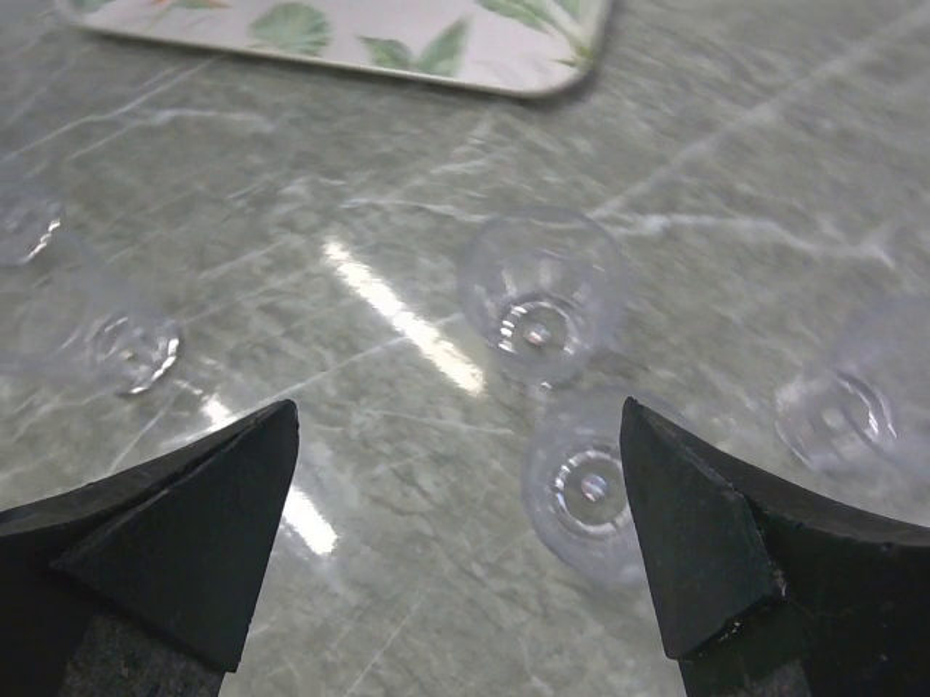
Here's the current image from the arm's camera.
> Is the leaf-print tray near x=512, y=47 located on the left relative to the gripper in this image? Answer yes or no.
no
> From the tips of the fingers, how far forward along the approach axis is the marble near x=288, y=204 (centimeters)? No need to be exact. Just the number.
26
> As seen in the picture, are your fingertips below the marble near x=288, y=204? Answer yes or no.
yes
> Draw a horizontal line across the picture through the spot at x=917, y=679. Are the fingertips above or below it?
above
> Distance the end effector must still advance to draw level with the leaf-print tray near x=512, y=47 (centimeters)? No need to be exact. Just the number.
36
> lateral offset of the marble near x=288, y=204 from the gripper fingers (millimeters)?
left: 132
